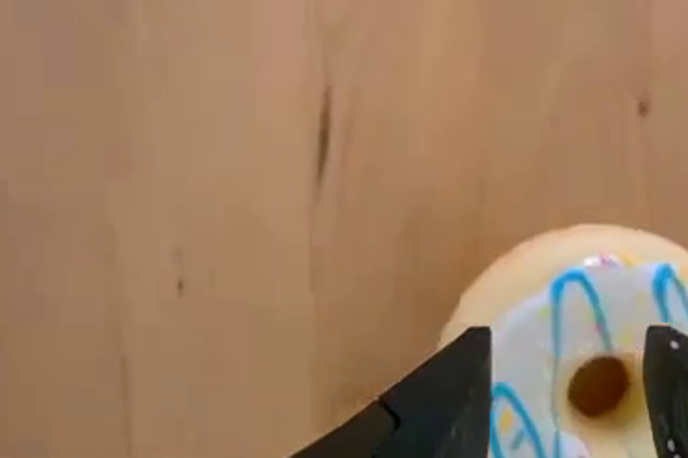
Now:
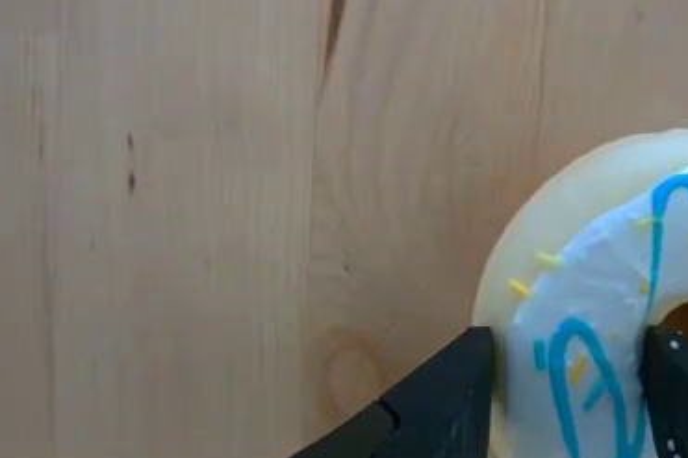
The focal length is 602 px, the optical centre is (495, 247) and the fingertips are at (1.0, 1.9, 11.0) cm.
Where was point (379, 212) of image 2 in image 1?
[364, 290]
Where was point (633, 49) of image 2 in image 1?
[552, 149]
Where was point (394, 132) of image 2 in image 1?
[371, 228]
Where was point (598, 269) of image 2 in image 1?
[515, 339]
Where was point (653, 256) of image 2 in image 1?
[554, 335]
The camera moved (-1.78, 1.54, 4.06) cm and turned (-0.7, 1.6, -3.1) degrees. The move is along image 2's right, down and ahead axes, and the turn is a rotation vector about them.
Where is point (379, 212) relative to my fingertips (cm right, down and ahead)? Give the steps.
Match in image 1: (364, 290)
Lens distortion: small
With the camera's turn undone = (364, 290) rotated by (0.7, -1.6, 3.1) degrees = (344, 275)
Parallax in y = 275 − 212 = 63 px
Pixels from centre = 275 − 247 = 28 px
Depth = (focal length × move down − pixels from centre × move ahead) / parallax = (602 × 1.54 − 28 × 4.06) / 63 = (927.08 − 113.68) / 63 = 813.4 / 63 = 12.9 cm
Right of the camera = (x − centre x) × depth / focal length = (379 − 495) × 12.9 / 602 = -2.5 cm
Down from the camera = (y − centre y) × depth / focal length = (212 − 247) × 12.9 / 602 = -0.8 cm
From the fingertips = (right, down, depth) − fingertips = (-2.5, -0.8, 12.9) − (1.0, 1.9, 11.0) = (-3.5, -2.7, 1.9) cm
Between the fingers? no
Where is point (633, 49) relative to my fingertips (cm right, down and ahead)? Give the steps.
Match in image 1: (552, 149)
Lens distortion: small
With the camera's turn undone = (552, 149) rotated by (0.7, -1.6, 3.1) degrees = (541, 144)
Parallax in y = 144 − 49 = 95 px
Pixels from centre = 144 − 247 = -103 px
Depth = (focal length × move down − pixels from centre × move ahead) / parallax = (602 × 1.54 − (-103) × 4.06) / 95 = (927.08 − (-418.18)) / 95 = 1345.26 / 95 = 14.2 cm
Right of the camera = (x − centre x) × depth / focal length = (633 − 495) × 14.2 / 602 = 3.3 cm
Down from the camera = (y − centre y) × depth / focal length = (49 − 247) × 14.2 / 602 = -4.7 cm
From the fingertips = (right, down, depth) − fingertips = (3.3, -4.7, 14.2) − (1.0, 1.9, 11.0) = (2.3, -6.6, 3.2) cm
Between the fingers? no
